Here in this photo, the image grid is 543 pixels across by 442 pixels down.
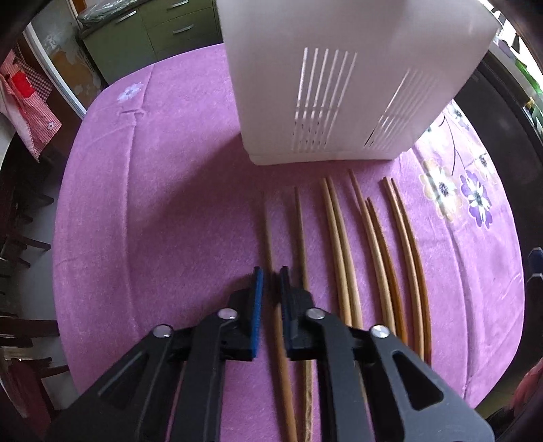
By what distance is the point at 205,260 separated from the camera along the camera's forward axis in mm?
132

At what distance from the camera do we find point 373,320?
11.9 cm

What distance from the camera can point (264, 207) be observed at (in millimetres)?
142

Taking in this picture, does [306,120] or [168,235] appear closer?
[306,120]

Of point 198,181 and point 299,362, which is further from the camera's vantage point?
point 198,181

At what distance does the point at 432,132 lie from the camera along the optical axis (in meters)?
0.170

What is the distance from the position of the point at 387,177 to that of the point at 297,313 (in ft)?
0.425

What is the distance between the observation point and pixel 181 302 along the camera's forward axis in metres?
0.123

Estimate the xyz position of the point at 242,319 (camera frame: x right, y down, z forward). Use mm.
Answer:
(-11, 40, 79)

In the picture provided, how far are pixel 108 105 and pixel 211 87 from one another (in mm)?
164

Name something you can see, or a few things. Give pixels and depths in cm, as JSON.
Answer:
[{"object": "white slotted utensil holder", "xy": [339, 85], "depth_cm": 7.9}]

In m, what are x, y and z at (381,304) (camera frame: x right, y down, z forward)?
(0.077, 0.056, 0.121)

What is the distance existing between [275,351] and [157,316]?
0.083m

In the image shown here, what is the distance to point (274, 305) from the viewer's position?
0.123 m

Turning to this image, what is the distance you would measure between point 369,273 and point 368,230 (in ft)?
0.100

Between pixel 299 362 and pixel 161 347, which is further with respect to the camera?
pixel 299 362

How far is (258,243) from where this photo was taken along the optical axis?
0.443ft

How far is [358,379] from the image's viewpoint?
0.045 meters
